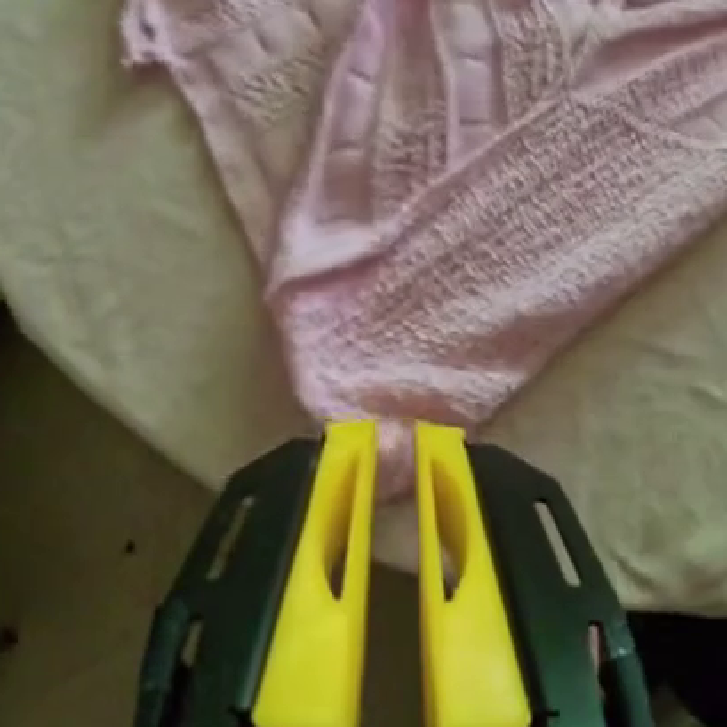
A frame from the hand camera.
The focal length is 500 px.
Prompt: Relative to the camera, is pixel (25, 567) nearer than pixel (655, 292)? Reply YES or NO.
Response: NO

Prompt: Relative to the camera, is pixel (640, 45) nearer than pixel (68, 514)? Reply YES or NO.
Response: YES

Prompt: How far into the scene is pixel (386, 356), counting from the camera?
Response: 8.1 inches

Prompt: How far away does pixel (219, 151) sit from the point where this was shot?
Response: 9.0 inches

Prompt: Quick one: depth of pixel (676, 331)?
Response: 8.2 inches

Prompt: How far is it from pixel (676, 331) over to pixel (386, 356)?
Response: 5.4 inches

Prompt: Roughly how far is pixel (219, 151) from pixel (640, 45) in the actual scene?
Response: 8.5 inches

